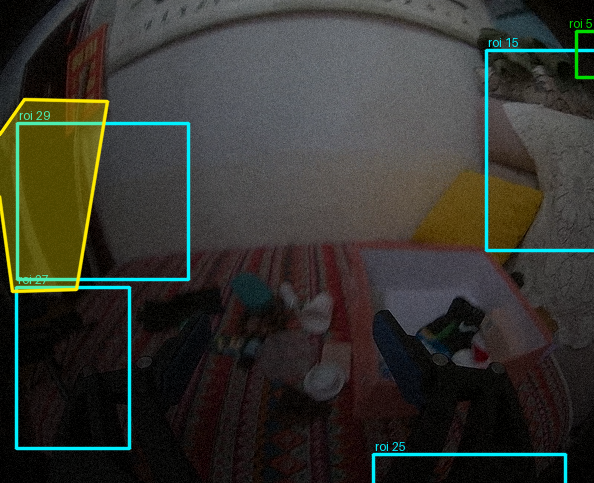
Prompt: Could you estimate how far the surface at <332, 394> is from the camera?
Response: I'd estimate 315mm.

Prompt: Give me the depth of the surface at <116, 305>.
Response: Roughly 537mm from the viewpoint.

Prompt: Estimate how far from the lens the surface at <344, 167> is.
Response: Looks like 709mm.

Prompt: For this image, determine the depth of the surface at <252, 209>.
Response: I'd estimate 785mm.

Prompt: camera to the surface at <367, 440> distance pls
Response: The camera is 235mm from the surface at <367, 440>.

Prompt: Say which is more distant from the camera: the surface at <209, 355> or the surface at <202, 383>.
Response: The surface at <209, 355> is further away.

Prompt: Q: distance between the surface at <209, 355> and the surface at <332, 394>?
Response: My estimate is 248mm.

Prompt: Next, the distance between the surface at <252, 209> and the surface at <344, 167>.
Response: Close to 346mm.

